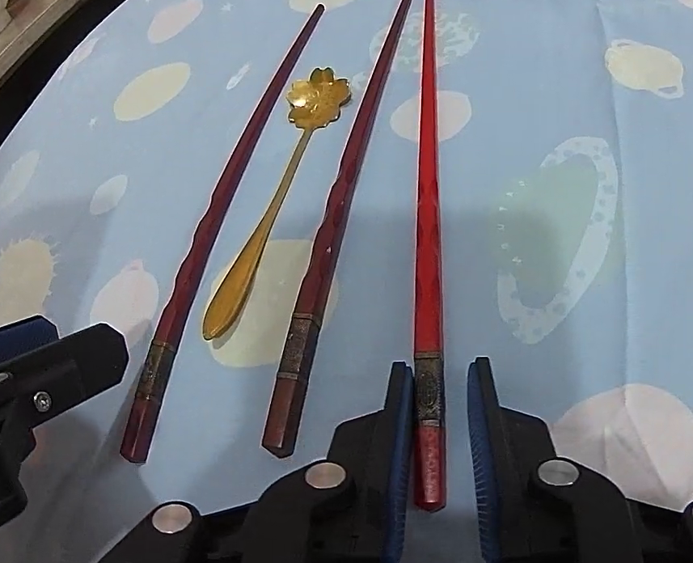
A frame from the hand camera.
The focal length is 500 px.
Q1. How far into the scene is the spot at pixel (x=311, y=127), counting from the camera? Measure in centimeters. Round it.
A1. 19 cm

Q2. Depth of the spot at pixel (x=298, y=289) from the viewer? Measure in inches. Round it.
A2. 6 in

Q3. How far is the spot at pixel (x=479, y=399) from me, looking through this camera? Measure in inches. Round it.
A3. 4 in

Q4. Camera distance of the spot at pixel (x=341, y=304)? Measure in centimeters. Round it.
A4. 15 cm

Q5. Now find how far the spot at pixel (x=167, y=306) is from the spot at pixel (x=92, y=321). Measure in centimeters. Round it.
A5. 4 cm

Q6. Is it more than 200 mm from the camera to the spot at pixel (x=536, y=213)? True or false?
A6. false

